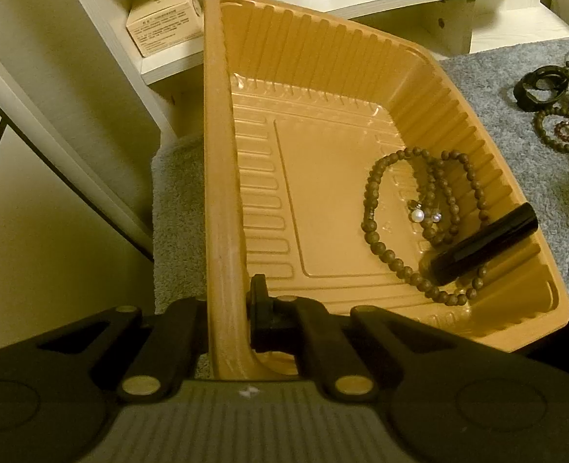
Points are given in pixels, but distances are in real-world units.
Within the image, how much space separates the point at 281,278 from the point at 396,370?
12.8cm

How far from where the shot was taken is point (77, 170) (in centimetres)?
41.2

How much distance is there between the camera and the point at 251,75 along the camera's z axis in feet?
0.882

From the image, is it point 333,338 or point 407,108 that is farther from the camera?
point 407,108

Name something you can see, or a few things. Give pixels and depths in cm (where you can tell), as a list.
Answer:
- orange plastic tray [219,128]: 14.9 cm
- brown bead bracelet [371,206]
- black tube [481,245]: 20.3 cm

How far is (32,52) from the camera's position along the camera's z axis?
296mm

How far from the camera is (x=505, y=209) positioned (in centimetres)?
21.2

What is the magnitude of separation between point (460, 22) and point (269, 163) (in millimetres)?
282

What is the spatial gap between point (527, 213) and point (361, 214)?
111mm

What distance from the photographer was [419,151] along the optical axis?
0.276 m

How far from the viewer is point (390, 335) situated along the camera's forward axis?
7.9 cm

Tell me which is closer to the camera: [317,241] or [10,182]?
[317,241]

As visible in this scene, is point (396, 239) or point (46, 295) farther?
point (46, 295)

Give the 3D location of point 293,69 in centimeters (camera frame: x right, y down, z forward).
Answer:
(0.9, -13.2, 27.5)

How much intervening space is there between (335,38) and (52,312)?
391 millimetres

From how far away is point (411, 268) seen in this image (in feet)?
0.735

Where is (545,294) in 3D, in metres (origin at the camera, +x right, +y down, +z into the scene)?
(0.151, 0.040, 0.166)

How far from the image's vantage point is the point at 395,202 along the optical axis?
253 mm
